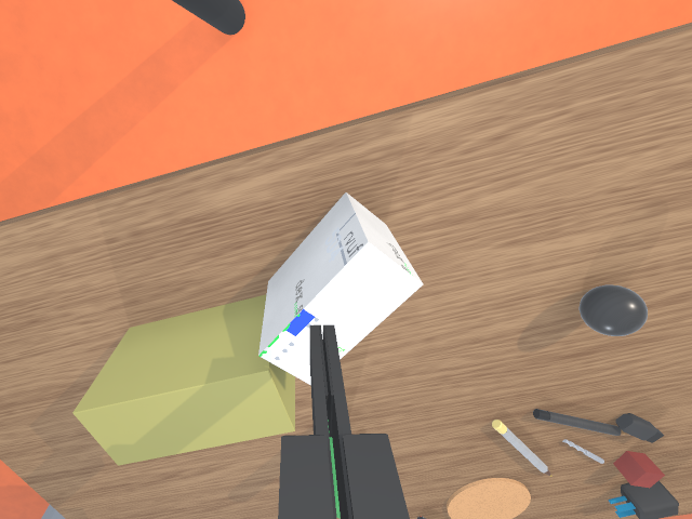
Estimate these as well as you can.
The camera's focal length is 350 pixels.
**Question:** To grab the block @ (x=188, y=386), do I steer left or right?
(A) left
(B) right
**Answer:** (A) left

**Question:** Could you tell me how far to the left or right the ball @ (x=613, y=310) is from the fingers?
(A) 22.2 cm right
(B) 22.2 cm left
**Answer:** (A) 22.2 cm right

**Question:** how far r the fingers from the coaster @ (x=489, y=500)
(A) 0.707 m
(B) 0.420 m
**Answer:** (B) 0.420 m

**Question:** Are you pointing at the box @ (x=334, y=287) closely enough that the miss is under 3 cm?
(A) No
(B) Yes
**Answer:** (B) Yes

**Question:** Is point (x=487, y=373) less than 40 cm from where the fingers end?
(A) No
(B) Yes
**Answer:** (B) Yes

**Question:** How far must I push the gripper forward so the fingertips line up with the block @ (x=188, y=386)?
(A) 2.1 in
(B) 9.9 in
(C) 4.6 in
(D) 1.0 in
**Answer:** (D) 1.0 in

